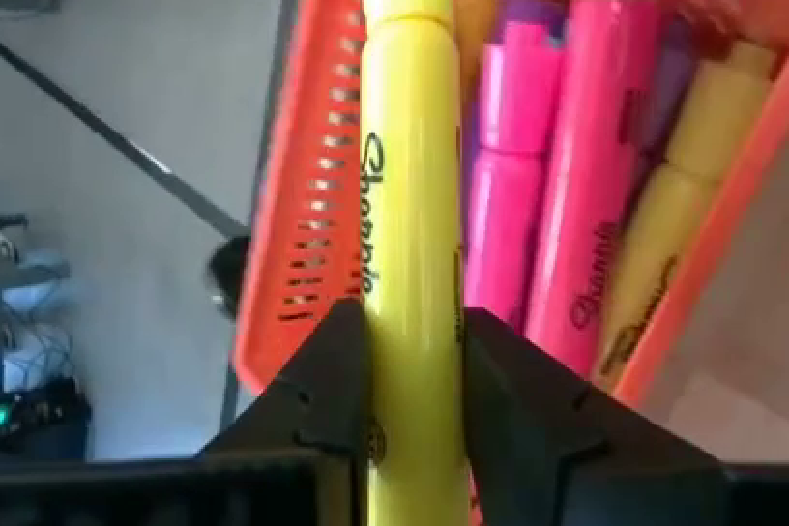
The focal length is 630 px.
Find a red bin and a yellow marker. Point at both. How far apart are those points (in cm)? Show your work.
Red bin: at (302, 238), depth ≈ 19.4 cm
Yellow marker: at (410, 159), depth ≈ 9.7 cm
Offset across the image ≈ 3.0 cm
Depth offset = 19.4 − 9.7 = 9.7 cm
Straight-line distance = √(offset across the image² + depth offset²) = √(3.0² + 9.7²) = 10.2 cm
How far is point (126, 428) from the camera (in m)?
2.52
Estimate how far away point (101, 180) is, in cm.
234.6
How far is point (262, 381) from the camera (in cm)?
20.8
